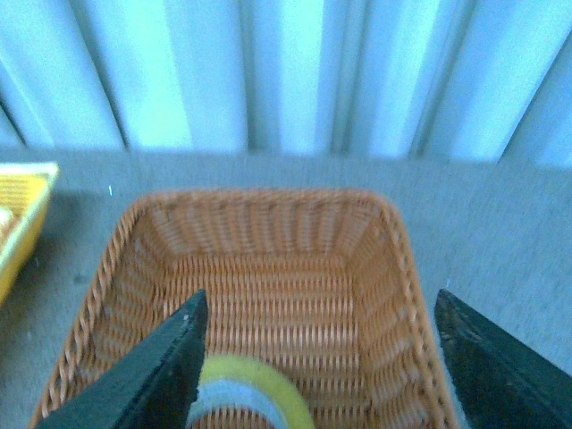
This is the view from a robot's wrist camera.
Camera-to-tape near (255, 398) range in cm? 24.8
How do the surface at (457, 319) and the surface at (452, 163) compare, which is closer to the camera? surface at (457, 319)
Please tell me the depth of the surface at (151, 222) as seen from the camera. I need it in cm. 32.2
Tell me how far into the scene the surface at (175, 132) sits, measured from the camera. I need it in cm. 44.1
